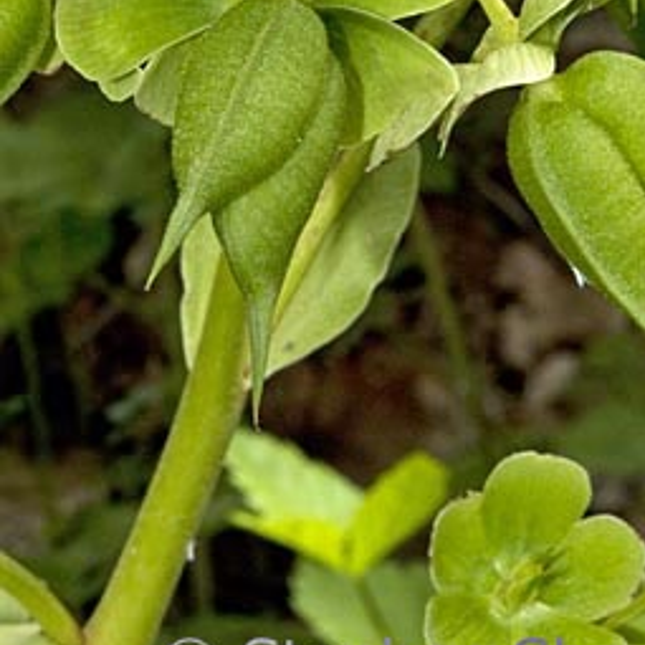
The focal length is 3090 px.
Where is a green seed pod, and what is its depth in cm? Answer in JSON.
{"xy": [279, 218], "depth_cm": 22.5}
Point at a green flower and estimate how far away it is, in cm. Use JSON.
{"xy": [532, 575], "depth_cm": 27.0}
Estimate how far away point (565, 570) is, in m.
0.271
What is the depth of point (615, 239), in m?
0.233
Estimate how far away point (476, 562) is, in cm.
27.2
